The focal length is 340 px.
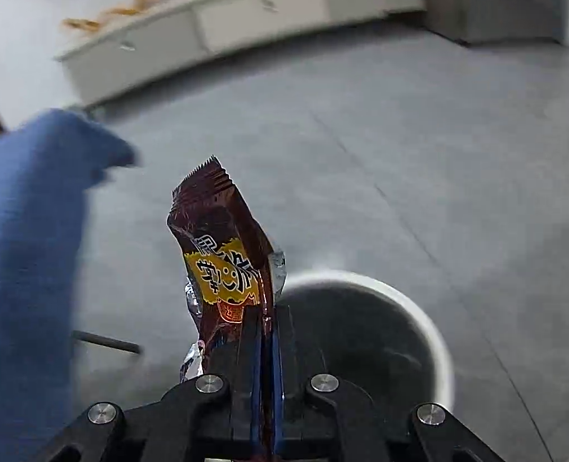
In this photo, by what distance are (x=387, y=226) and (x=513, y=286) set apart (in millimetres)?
291

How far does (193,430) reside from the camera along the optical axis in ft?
0.197

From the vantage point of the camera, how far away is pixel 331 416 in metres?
0.067

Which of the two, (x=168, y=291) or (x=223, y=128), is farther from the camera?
(x=223, y=128)

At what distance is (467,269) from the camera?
1.925ft

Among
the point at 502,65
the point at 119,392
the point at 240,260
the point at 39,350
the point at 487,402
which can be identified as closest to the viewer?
the point at 240,260

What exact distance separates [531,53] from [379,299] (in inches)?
70.06

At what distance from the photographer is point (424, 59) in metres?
1.242

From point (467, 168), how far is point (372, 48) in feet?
2.996

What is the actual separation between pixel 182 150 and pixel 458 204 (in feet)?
2.681

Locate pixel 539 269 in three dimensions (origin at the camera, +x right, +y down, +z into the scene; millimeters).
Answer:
(513, 76, 546)

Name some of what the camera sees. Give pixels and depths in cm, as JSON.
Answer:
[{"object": "brown snack packet", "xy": [226, 256], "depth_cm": 11.0}]

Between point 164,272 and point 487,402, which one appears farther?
point 164,272

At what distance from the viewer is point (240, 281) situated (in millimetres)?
112

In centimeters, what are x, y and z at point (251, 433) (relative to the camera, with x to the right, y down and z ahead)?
(-0.6, 4.3, 6.4)

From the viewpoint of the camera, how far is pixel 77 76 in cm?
116.2

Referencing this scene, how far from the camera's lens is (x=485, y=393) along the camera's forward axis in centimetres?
43.0

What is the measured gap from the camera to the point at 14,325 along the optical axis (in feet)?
0.573
